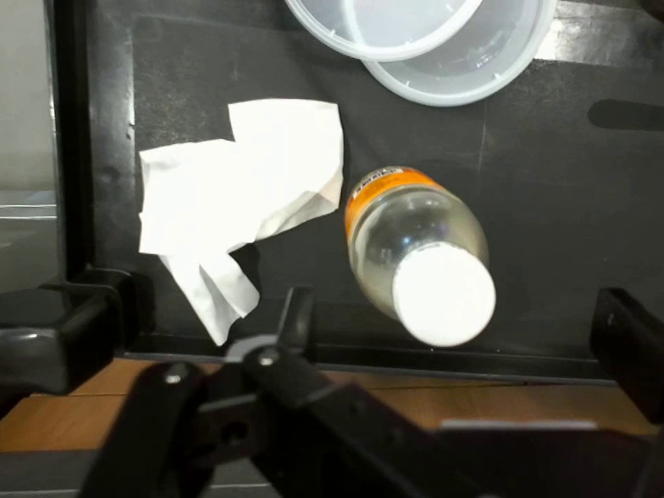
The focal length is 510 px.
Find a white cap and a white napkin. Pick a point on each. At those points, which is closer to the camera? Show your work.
White cap: pixel (443, 284), depth ≈ 17.1 cm
White napkin: pixel (231, 191), depth ≈ 29.5 cm
Depths: 17.1 < 29.5
Closer to the camera: white cap
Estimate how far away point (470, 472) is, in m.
0.073
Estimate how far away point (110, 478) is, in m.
0.079
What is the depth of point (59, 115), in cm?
28.2
